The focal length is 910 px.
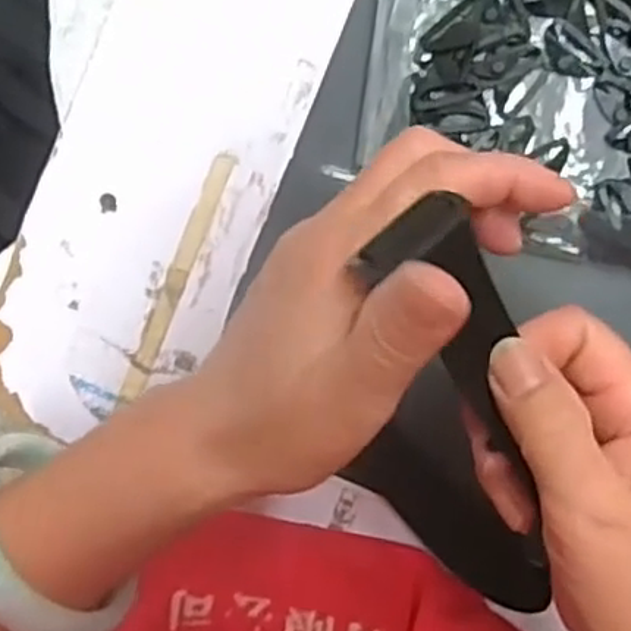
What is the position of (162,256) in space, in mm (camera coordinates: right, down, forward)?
(-70, -27, 417)

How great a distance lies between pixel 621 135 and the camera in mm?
379

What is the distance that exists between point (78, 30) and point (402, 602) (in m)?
0.305

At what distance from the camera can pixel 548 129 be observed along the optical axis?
1.263ft

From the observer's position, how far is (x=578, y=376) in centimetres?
27.9

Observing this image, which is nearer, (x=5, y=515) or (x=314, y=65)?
(x=5, y=515)

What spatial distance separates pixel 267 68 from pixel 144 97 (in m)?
0.057

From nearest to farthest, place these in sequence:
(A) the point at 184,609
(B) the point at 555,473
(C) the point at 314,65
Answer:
(B) the point at 555,473, (A) the point at 184,609, (C) the point at 314,65

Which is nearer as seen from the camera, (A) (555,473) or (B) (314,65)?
(A) (555,473)

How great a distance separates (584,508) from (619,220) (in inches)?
6.41

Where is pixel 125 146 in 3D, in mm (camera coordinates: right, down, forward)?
(-86, -77, 414)

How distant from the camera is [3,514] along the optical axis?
0.290m

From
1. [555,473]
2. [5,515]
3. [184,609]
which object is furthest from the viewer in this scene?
[184,609]

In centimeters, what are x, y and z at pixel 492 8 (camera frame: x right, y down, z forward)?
(7.5, -13.0, 37.4)

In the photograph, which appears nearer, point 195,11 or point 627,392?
point 627,392

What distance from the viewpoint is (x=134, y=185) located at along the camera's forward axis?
416 mm

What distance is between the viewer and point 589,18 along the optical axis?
37.0 centimetres

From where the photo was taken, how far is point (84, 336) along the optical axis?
1.402 feet

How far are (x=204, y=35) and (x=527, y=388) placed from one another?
22.9 centimetres

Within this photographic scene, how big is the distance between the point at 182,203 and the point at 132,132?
3.9 cm

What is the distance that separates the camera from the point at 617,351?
279mm

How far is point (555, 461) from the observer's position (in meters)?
0.261

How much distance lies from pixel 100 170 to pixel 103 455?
17.0cm
